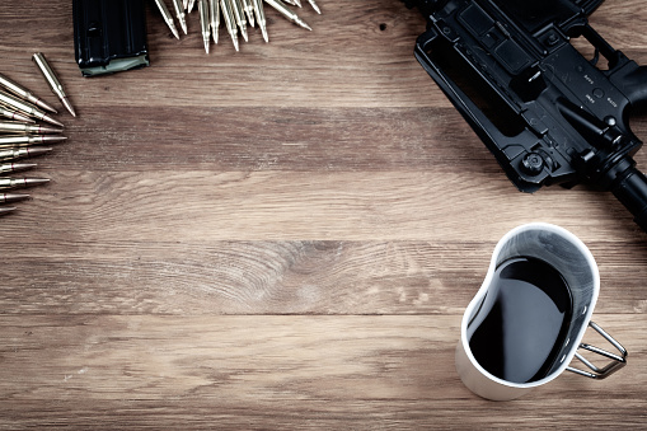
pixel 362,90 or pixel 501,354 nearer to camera pixel 501,354
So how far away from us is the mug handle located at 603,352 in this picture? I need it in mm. 727
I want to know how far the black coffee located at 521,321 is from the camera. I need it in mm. 732
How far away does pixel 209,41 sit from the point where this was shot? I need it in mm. 870
